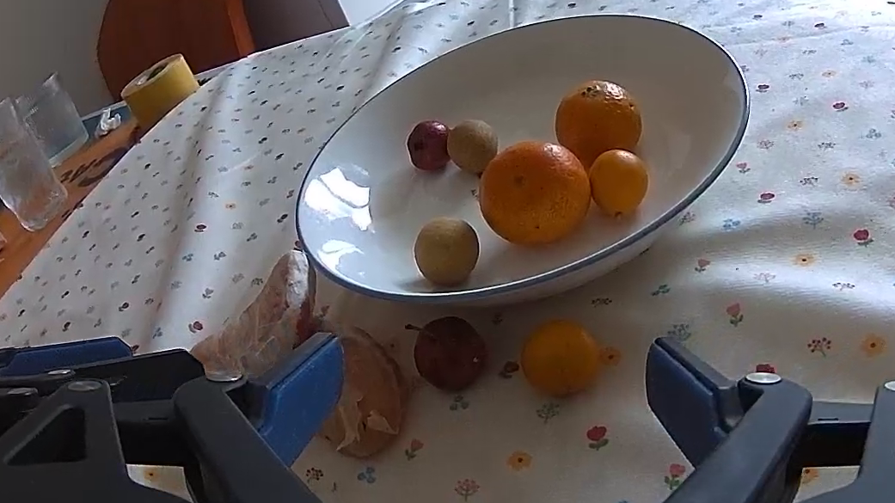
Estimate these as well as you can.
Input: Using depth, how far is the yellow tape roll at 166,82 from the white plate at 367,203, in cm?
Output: 41.3 centimetres
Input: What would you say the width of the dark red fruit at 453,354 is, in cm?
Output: 2.8 centimetres
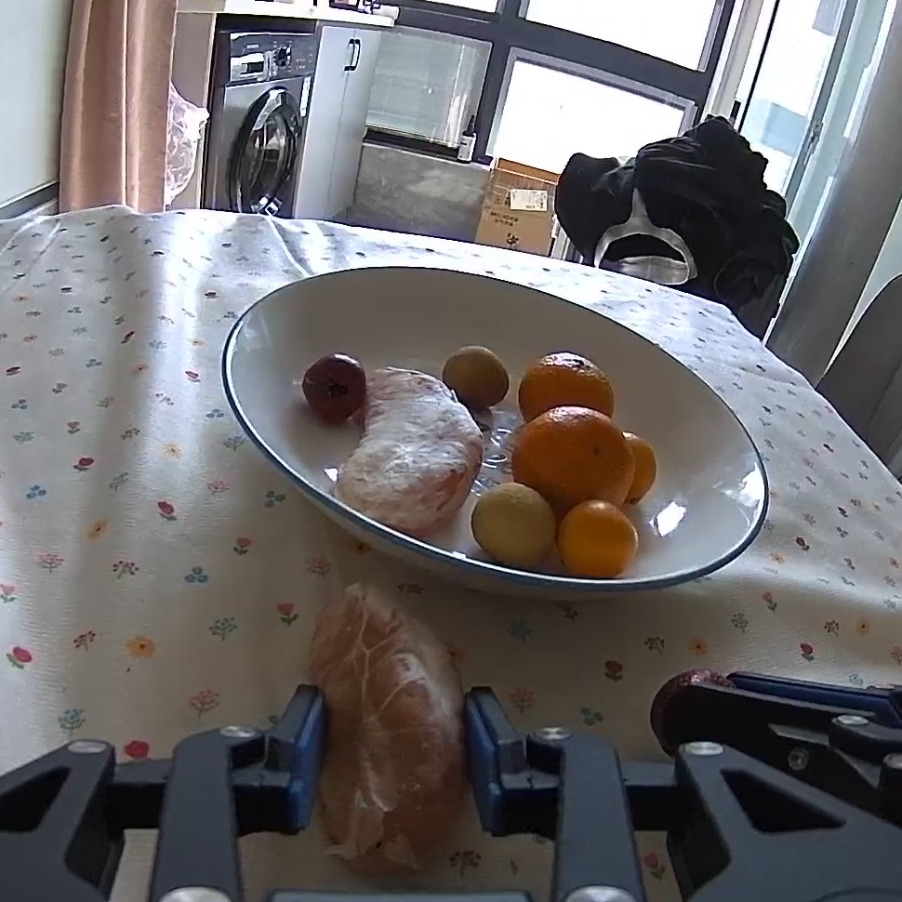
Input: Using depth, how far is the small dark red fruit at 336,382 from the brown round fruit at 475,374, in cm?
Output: 6.3 centimetres
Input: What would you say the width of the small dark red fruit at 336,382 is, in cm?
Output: 2.5 centimetres
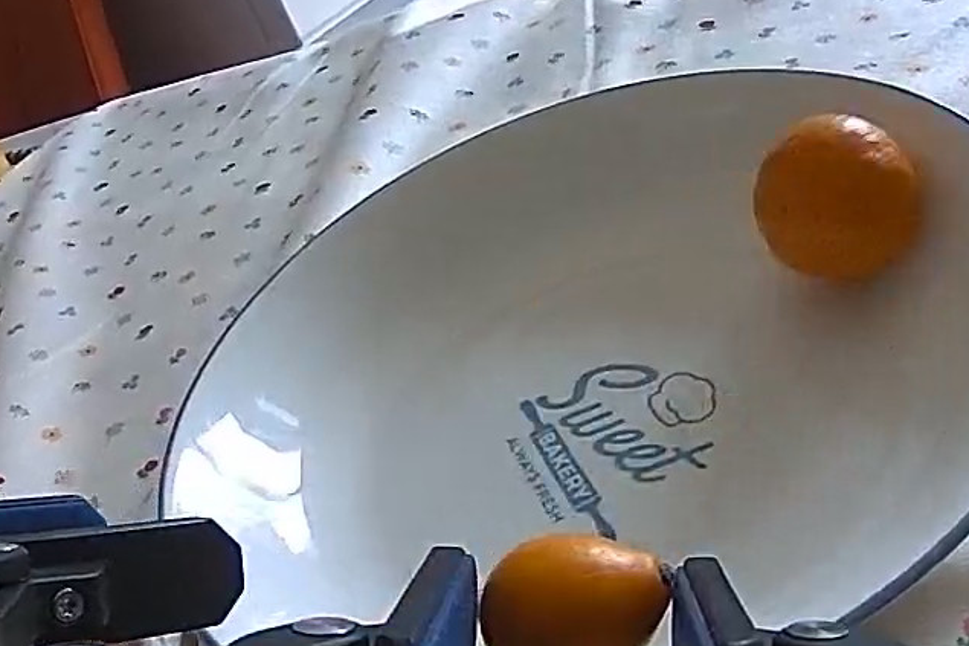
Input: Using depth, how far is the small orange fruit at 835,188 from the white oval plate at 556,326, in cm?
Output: 8.5 centimetres
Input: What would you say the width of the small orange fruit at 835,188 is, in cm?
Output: 4.0 centimetres
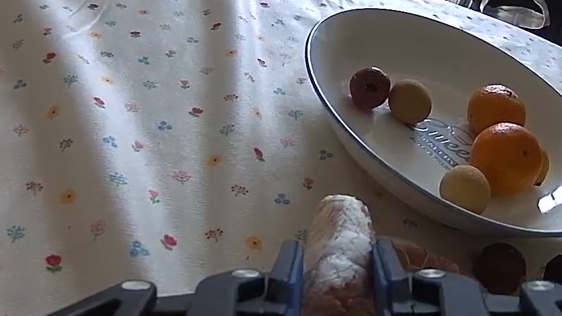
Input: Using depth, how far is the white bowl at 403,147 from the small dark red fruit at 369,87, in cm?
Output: 4.1 centimetres
